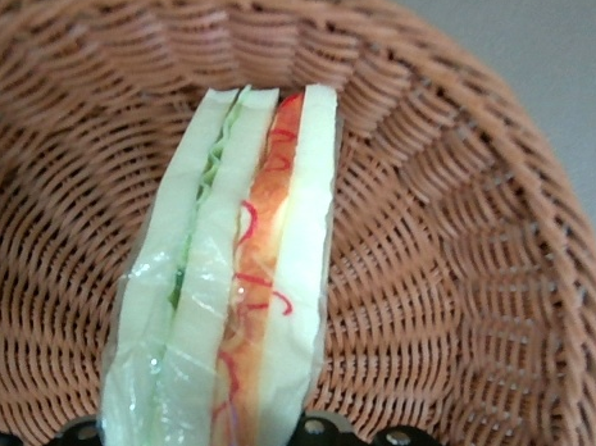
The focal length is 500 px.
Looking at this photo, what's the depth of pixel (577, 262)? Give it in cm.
17.2 cm

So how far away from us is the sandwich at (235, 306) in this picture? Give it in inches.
4.9 in

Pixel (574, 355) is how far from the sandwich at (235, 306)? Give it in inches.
4.9 in

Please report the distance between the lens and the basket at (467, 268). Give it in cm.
20.3 cm

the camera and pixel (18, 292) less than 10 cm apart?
no

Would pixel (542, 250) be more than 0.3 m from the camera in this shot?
no

